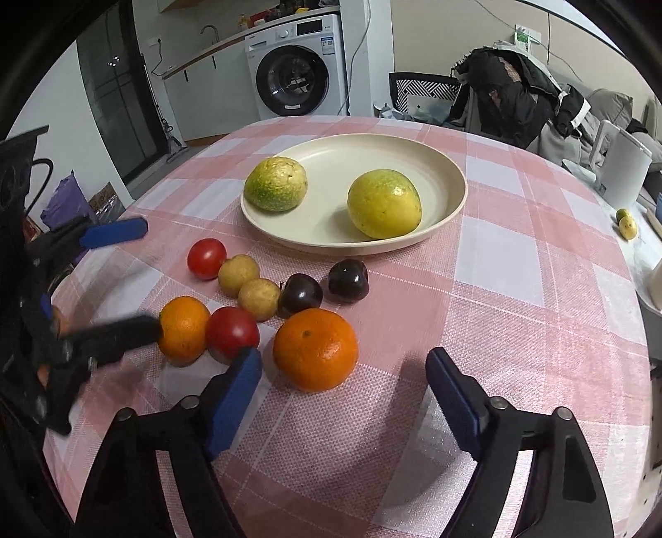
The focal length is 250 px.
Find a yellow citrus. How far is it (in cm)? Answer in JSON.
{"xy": [384, 204], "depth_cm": 14.8}
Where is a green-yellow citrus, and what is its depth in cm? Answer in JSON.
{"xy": [275, 183], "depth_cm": 18.1}
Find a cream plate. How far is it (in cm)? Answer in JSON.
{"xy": [414, 153], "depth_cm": 23.9}
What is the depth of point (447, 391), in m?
0.084
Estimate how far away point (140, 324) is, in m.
0.097
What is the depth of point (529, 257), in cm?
16.1
